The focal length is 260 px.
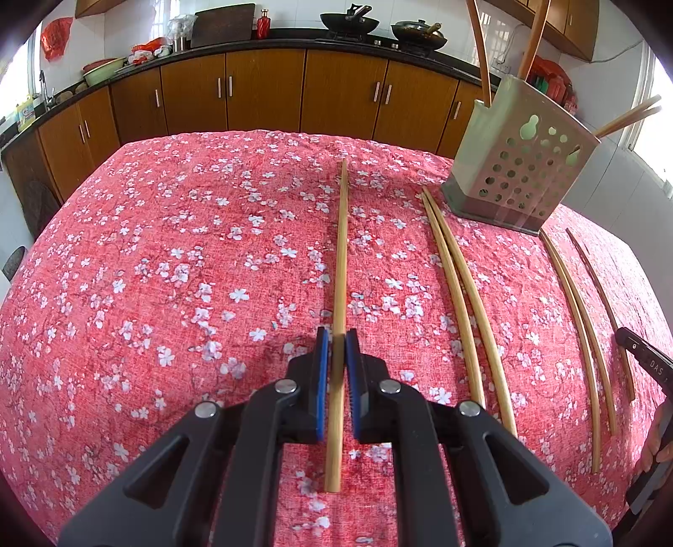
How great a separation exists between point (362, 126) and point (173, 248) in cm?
123.6

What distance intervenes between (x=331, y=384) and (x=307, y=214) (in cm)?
12.3

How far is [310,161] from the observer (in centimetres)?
23.8

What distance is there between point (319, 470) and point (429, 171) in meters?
0.291

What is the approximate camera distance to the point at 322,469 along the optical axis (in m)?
0.087

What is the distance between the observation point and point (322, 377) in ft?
0.277

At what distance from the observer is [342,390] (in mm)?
110

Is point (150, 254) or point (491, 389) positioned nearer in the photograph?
point (491, 389)

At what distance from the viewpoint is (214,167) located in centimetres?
21.9

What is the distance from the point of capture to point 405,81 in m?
0.930

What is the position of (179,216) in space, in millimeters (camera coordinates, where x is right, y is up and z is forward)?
(-121, 46, 170)

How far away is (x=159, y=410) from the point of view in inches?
3.50

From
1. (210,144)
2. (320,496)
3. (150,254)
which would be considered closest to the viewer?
(320,496)

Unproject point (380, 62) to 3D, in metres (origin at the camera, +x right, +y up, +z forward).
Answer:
(0.199, 0.950, 0.858)

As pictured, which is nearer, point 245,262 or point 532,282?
point 245,262

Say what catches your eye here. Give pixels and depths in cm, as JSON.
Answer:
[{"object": "long bamboo chopstick", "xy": [342, 261], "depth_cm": 15.7}, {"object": "red floral tablecloth", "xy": [168, 261], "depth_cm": 14.3}, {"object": "perforated grey utensil holder", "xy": [519, 168], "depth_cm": 16.8}]

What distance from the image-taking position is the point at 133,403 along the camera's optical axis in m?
0.087

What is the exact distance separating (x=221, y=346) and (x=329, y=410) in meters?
0.061
